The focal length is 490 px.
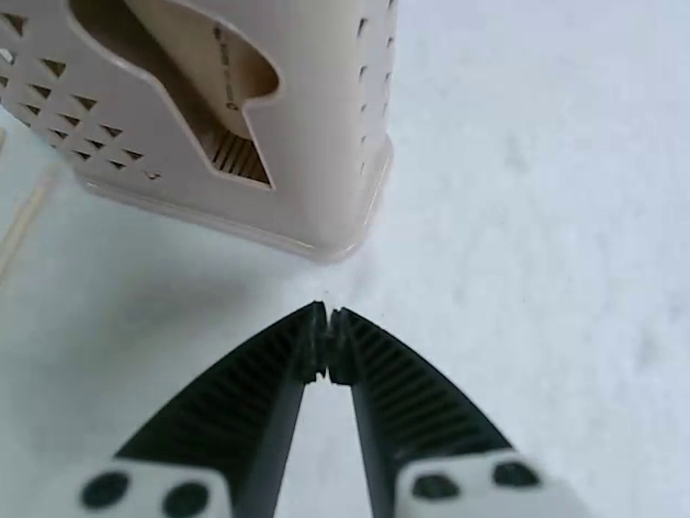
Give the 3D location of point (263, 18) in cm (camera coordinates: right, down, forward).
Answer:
(-1.6, -4.8, 10.0)

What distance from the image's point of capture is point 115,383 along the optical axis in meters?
0.204

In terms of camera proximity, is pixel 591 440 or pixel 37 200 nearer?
pixel 591 440

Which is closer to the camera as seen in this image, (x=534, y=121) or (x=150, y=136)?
(x=150, y=136)

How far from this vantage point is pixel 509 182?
0.745ft

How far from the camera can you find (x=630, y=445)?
0.183m

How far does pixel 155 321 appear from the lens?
213 millimetres

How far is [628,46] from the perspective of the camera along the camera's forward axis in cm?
25.1

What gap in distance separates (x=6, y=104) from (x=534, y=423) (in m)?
0.222

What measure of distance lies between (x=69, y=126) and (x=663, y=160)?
0.812ft

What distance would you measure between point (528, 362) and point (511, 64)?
0.498 feet

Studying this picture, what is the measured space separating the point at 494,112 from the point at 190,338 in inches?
6.94

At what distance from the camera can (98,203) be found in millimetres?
236

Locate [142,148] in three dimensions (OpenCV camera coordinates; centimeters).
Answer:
(-7.0, -3.8, 17.4)

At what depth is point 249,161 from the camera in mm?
172

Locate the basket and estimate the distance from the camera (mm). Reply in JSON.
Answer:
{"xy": [326, 127], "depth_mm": 138}

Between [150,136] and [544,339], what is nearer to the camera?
[150,136]

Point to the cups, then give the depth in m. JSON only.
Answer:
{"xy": [188, 56], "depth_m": 0.128}

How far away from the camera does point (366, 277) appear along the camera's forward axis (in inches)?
8.42
